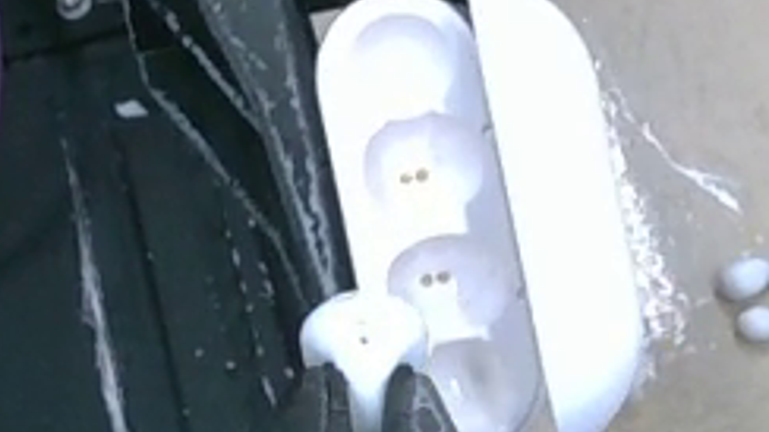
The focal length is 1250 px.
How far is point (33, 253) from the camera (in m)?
0.45
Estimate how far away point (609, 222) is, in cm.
15.6
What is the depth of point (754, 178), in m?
0.43
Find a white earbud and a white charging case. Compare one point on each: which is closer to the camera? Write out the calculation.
White earbud: at (751, 279), depth ≈ 41.1 cm
White charging case: at (471, 162), depth ≈ 17.0 cm
Compare the depths: 17.0 < 41.1
Answer: white charging case
